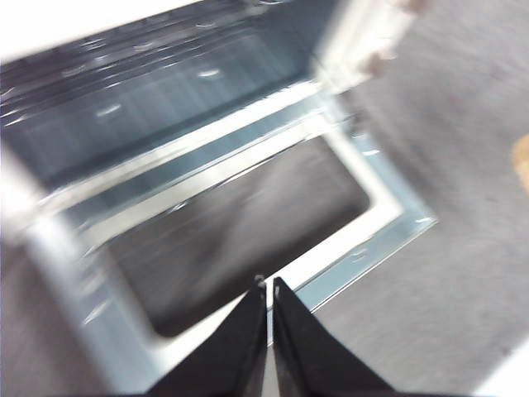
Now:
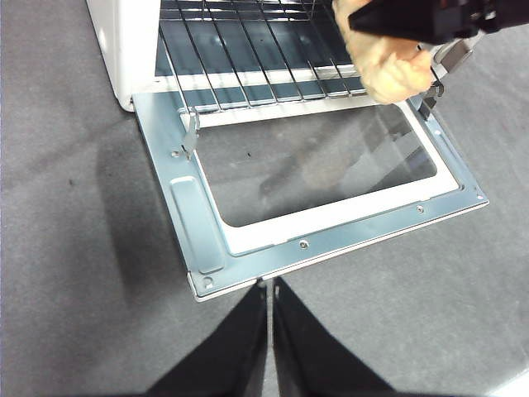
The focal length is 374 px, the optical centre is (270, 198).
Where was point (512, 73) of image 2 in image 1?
[458, 26]
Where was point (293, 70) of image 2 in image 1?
[200, 130]
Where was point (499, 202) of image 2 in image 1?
[456, 194]
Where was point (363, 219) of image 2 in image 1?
[303, 289]
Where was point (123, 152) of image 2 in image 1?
[41, 277]
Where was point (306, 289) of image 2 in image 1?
hidden
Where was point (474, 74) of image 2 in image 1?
[415, 44]
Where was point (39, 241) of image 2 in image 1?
out of view
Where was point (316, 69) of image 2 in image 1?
[228, 120]
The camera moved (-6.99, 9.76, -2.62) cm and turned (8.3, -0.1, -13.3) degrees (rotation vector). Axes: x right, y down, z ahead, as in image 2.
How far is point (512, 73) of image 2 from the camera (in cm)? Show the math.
Match in image 1: (458, 26)
Lens distortion: small
Corrected for the turn = (458, 26) rotated by (-8.3, 0.1, 13.3) degrees = (477, 132)
Shift in y = 132 - 73 = 59 px
Pixels from centre = 132 - 198 = -66 px
Depth = (focal length * move down - pixels from centre * move ahead) / shift = (374 * 9.76 - (-66) * (-2.62)) / 59 = (3650.24 - 172.92) / 59 = 3477.32 / 59 = 58.9 cm
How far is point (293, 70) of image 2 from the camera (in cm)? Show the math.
Match in image 1: (200, 130)
Lens distortion: small
Corrected for the turn = (200, 130) rotated by (-8.3, 0.1, 13.3) degrees = (213, 171)
Shift in y = 171 - 70 = 101 px
Pixels from centre = 171 - 198 = -27 px
Depth = (focal length * move down - pixels from centre * move ahead) / shift = (374 * 9.76 - (-27) * (-2.62)) / 101 = (3650.24 - 70.74) / 101 = 3579.5 / 101 = 35.4 cm
